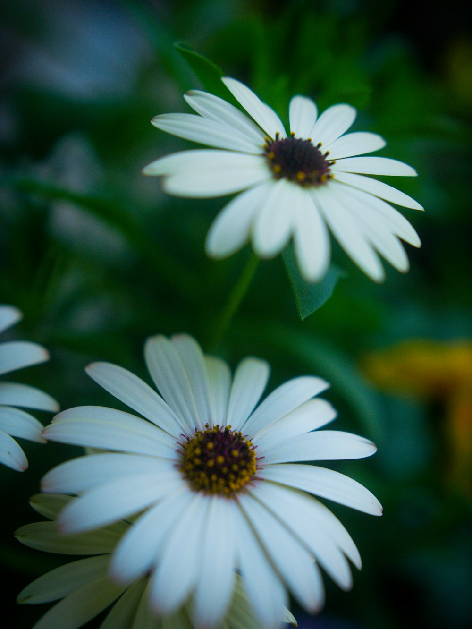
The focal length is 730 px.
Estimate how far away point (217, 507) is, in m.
0.126
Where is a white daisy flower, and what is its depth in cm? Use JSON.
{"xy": [290, 181], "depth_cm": 13.3}
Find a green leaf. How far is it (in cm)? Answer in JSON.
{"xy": [307, 290], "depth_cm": 13.7}
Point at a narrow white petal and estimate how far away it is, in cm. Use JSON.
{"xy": [109, 431], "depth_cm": 12.7}
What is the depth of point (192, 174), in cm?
12.3
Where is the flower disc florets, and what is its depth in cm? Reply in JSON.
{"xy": [218, 460], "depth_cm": 13.3}
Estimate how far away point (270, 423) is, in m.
0.144
